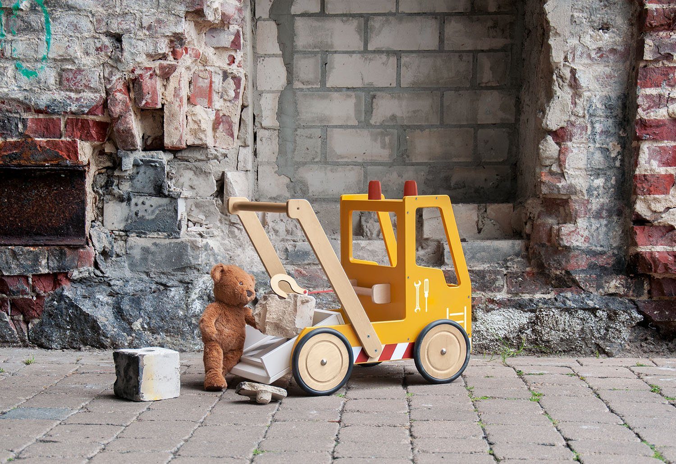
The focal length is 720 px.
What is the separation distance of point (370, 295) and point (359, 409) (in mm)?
647

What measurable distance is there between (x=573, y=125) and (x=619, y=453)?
2.15 metres

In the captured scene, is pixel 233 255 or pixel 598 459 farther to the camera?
pixel 233 255

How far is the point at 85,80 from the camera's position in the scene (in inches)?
151

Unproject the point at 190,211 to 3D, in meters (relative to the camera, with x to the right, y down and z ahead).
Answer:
(-0.88, -0.12, 4.24)

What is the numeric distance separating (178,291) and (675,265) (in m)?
2.73

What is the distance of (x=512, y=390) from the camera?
3148 millimetres

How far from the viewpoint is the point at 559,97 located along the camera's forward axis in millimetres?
3988

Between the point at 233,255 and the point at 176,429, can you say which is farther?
the point at 233,255

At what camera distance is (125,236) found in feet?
13.3

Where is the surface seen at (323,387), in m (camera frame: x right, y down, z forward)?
(-0.06, 0.66, 3.05)

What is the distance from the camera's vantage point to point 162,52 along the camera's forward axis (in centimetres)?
385

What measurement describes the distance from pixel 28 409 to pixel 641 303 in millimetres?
3150

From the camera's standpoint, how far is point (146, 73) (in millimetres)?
3867

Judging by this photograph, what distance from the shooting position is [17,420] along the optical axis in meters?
2.66

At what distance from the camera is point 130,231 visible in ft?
13.3

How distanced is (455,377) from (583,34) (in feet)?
6.74

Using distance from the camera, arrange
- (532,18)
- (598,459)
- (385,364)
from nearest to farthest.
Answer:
(598,459)
(385,364)
(532,18)

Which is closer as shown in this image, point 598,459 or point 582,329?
point 598,459

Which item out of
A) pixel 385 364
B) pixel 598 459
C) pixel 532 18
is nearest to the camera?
pixel 598 459

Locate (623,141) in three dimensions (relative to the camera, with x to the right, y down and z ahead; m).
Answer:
(1.59, -0.50, 3.98)

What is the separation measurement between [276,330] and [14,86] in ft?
6.75

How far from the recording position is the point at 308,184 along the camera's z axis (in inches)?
184
